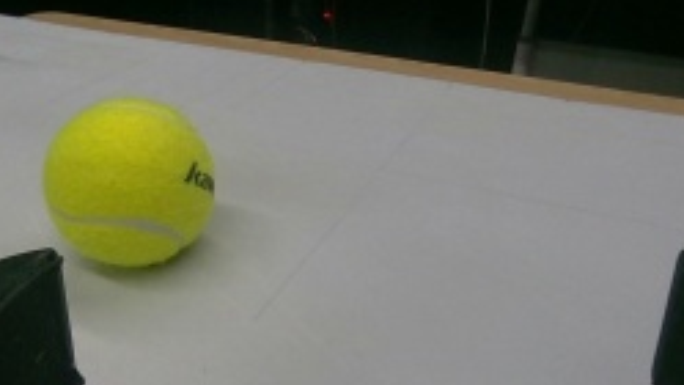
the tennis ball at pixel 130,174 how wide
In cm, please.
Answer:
6.0 centimetres
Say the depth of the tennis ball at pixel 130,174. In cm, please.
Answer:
20.8 centimetres
